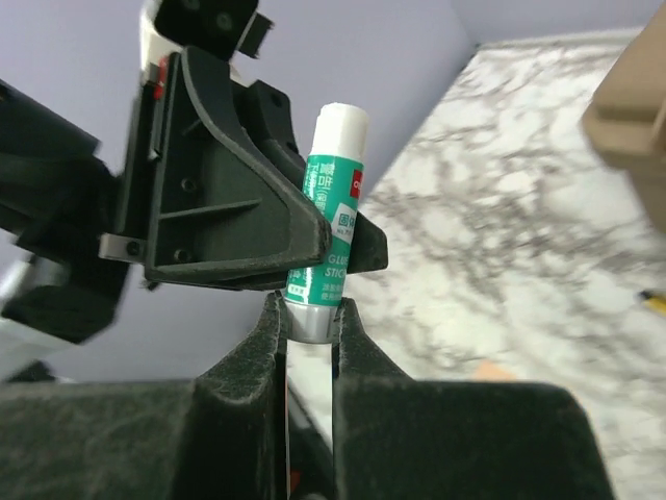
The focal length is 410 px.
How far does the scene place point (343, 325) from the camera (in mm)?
113

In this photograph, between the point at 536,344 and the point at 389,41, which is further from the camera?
the point at 389,41

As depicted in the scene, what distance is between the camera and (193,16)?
0.193 m

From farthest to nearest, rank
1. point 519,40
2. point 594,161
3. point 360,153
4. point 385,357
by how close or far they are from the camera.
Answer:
point 519,40 → point 594,161 → point 360,153 → point 385,357

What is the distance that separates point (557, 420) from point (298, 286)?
99mm

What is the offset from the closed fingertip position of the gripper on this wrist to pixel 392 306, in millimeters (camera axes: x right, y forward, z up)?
(91, 467, -61)

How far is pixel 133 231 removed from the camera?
0.168 metres

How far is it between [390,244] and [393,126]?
275 millimetres

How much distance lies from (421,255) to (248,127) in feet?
1.569

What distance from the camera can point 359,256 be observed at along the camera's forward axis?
135mm

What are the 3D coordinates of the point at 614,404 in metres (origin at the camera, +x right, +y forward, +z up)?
(0.262, 0.380, -0.143)

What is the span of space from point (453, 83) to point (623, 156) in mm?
616

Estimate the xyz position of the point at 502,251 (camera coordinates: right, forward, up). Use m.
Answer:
(0.220, 0.541, 0.002)

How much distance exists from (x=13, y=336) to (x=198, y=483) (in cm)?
31.4

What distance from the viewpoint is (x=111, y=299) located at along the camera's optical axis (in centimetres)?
25.4

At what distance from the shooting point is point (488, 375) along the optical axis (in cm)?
47.1

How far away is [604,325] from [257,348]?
0.440 meters

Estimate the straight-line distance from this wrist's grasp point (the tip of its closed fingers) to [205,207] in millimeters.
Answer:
56

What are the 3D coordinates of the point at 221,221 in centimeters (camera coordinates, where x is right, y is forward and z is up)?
(-4.3, 15.4, 1.2)

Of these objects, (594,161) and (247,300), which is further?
(247,300)

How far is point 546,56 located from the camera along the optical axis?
2.183 ft

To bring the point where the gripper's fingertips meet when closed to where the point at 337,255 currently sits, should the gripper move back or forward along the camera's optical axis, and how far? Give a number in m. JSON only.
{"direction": "back", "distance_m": 0.023}

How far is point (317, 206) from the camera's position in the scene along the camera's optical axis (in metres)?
0.125

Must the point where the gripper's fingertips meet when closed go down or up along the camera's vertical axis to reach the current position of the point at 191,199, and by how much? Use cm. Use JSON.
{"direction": "up", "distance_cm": 4.1}

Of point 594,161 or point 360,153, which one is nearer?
point 360,153

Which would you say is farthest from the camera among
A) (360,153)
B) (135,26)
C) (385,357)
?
(135,26)

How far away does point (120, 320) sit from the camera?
2.315 feet
